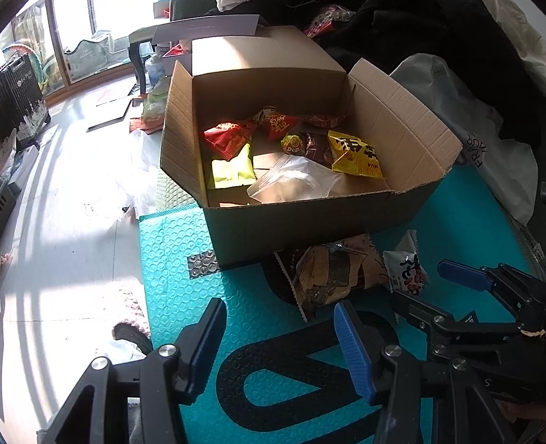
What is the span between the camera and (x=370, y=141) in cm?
31.2

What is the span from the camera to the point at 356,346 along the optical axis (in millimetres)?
76

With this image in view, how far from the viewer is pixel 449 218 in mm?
278

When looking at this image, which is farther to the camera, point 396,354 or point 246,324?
point 246,324

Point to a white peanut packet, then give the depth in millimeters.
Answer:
[406, 271], 180 millimeters

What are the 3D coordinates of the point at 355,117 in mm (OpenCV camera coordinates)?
(124, -161, 329)

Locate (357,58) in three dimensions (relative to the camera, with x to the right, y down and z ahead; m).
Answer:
(0.145, -0.290, 0.332)

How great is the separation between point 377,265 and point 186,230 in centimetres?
19.1

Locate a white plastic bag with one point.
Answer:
(474, 133)

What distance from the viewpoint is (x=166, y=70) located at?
440 mm

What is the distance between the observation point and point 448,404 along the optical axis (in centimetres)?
4.2

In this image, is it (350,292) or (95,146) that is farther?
(95,146)

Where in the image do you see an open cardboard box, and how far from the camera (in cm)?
(317, 220), 18.1 cm

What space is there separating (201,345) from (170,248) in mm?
167

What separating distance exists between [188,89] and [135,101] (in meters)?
1.153

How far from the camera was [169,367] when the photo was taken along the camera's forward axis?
0.210 feet

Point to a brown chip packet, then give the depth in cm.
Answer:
(329, 274), 20.0 cm

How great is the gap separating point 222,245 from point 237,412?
0.140m

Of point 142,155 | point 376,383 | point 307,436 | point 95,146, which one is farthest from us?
point 95,146

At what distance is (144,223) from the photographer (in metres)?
0.238

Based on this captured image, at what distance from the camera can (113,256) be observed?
0.623 m
